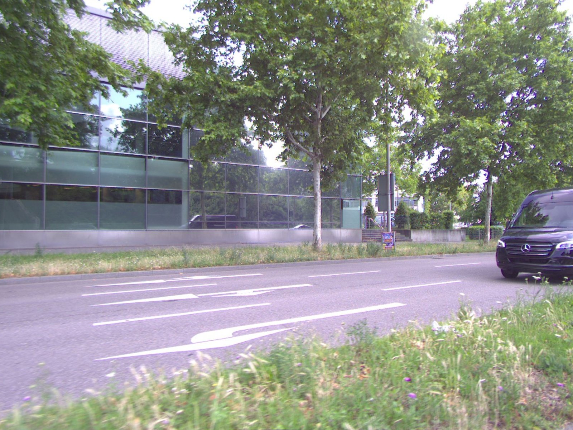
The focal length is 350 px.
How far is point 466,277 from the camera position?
10035 mm

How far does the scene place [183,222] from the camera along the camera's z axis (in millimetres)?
22860

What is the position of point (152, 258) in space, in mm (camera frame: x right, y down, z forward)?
(-4981, 1570, 12984)

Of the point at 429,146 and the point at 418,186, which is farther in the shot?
the point at 418,186

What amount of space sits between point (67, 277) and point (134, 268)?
1859 millimetres

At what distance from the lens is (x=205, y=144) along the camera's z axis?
2795cm

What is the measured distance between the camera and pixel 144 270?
36.8 feet

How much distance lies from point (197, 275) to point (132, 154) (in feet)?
46.0

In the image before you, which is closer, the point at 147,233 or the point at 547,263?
the point at 547,263

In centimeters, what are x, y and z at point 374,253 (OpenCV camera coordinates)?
(414, 178, 1678)

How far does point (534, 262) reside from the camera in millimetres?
10344

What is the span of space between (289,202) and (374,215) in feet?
126

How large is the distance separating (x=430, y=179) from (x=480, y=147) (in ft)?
21.7

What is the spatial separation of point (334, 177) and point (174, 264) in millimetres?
9193

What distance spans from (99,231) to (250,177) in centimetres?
1292

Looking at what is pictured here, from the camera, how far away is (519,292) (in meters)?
7.60

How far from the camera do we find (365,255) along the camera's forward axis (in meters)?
16.3

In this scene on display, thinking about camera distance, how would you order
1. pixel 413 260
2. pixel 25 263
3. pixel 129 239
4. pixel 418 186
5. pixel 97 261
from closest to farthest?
pixel 25 263, pixel 97 261, pixel 413 260, pixel 129 239, pixel 418 186

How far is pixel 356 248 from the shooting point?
675 inches

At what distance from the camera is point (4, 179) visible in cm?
1803

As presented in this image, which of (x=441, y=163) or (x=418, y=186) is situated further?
(x=418, y=186)

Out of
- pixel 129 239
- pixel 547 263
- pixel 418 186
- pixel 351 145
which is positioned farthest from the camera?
pixel 418 186

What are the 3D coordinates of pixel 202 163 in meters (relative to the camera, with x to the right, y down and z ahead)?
(-6.97, -4.09, 28.96)
